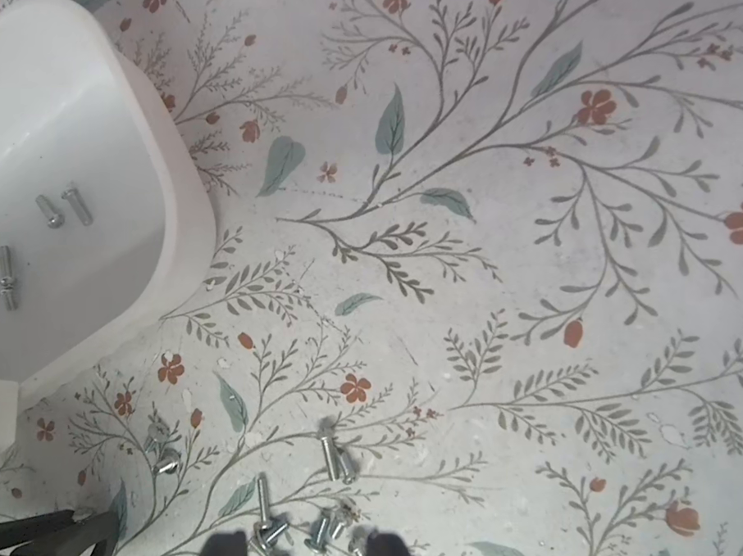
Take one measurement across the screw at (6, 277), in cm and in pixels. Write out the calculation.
Real span: about 3.8 cm
Edge pixels: (4, 246), (9, 310)
Span in the image = sqrt((9 - 4)^2 + (310 - 246)^2) = 64 px
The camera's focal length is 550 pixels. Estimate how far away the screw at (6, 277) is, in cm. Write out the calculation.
Depth = focal length * real span / span in the image = 550 * 3.8 / 64 = 32.7 cm
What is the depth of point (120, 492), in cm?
31.5
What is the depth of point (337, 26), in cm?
28.8
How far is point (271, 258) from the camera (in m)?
0.293
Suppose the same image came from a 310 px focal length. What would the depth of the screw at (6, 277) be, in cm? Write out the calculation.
Depth = focal length * real span / span in the image = 310 * 3.8 / 64 = 18.4 cm
